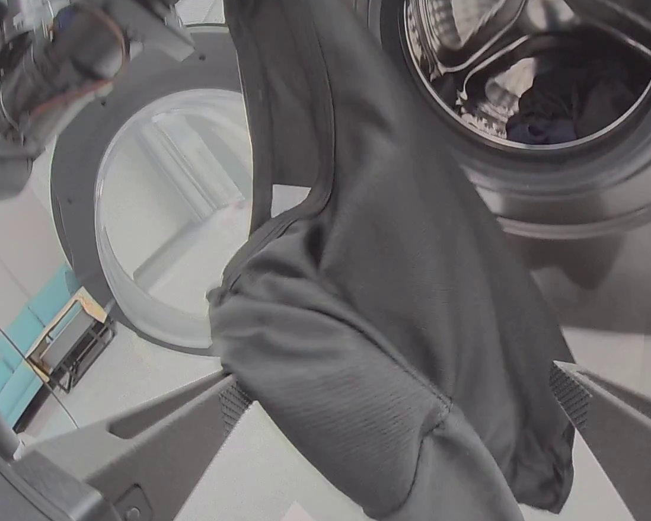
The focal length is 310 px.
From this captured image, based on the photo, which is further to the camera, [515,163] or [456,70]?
[456,70]

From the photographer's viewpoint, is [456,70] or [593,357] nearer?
[593,357]

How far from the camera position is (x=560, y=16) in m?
0.281

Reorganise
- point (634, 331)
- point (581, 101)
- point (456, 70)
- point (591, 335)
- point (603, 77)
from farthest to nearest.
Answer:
point (456, 70), point (591, 335), point (634, 331), point (581, 101), point (603, 77)

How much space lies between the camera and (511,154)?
0.323 metres

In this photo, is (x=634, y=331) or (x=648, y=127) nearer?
(x=648, y=127)

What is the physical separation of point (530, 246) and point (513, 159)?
0.399 ft

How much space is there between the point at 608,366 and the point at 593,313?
8.8 cm

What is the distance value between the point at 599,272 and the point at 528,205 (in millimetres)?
137

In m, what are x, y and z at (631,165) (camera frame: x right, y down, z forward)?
(0.281, -0.081, 0.186)

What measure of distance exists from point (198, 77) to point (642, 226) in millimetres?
520

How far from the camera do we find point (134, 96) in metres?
0.313

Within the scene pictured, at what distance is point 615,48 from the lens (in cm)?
25.8

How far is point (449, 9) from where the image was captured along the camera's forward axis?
0.416 metres

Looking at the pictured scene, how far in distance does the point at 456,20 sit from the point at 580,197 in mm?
420

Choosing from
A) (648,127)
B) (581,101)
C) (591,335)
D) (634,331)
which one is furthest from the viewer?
(591,335)

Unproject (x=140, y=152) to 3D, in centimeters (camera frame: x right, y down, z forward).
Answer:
(-23.0, -12.1, 34.5)

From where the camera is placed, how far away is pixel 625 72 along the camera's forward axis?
21.2 cm

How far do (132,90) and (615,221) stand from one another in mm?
570

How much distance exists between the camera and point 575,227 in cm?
28.0

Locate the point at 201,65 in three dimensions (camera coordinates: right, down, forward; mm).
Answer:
(-150, -211, 303)

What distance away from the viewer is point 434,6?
1.419 ft

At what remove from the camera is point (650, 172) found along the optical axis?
17.5 centimetres
